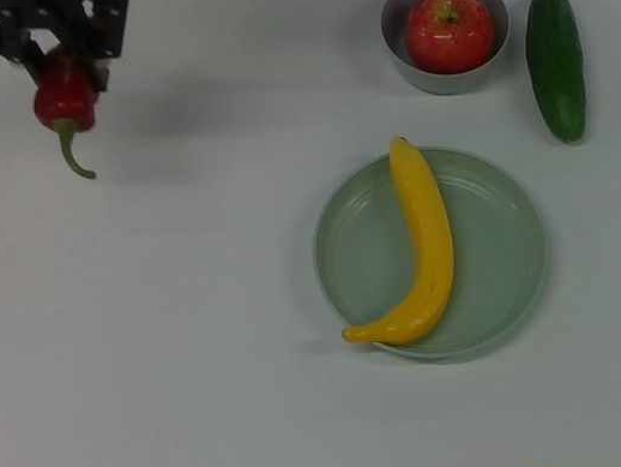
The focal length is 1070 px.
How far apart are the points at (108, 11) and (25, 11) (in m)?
0.057
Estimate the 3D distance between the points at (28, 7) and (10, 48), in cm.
5.1
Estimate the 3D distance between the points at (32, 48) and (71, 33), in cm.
6.1
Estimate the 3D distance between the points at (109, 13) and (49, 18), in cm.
4.0
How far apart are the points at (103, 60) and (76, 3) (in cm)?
7.7
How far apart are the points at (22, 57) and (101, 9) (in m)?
0.083
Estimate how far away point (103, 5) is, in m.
0.747
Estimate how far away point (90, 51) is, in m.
0.782
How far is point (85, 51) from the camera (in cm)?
78.0
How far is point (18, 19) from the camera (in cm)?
74.9
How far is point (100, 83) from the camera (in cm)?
82.1
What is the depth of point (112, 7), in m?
0.740
